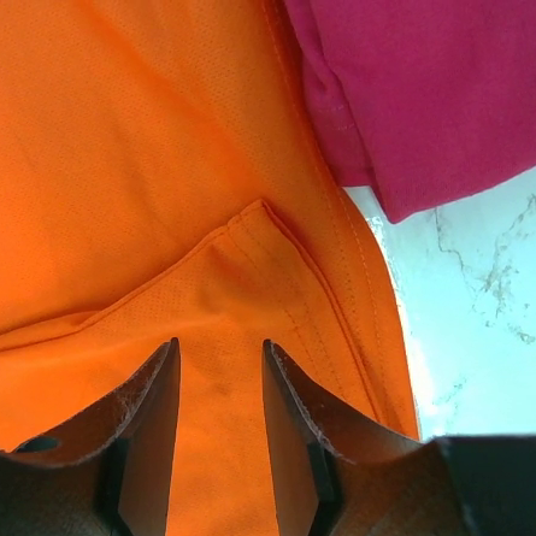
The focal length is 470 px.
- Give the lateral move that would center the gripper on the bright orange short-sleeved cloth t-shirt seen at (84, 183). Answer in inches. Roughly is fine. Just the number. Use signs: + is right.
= -2
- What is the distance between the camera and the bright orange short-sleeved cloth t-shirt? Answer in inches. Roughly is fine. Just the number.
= 7
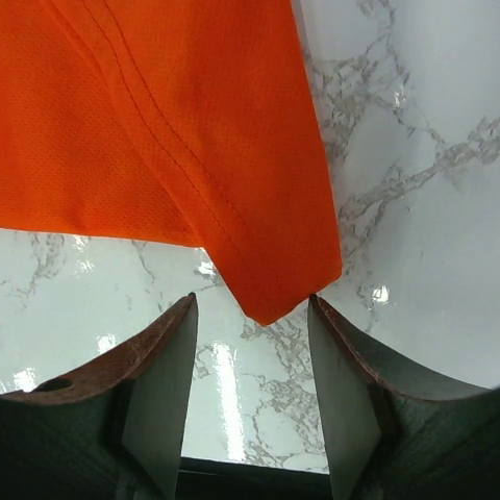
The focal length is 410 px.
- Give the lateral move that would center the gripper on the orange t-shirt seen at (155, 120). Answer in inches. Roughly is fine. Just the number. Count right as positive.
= -1
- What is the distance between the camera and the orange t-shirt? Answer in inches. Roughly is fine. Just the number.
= 5
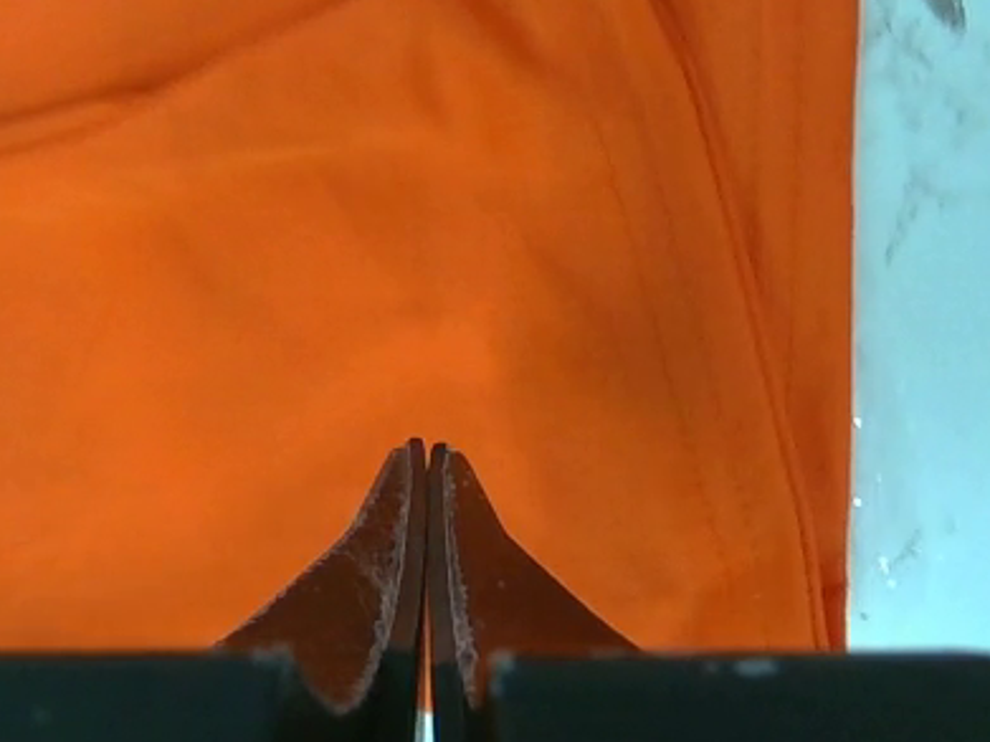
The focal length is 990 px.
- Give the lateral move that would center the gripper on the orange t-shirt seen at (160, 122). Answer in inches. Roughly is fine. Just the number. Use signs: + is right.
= -2
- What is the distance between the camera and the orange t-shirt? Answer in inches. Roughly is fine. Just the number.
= 7
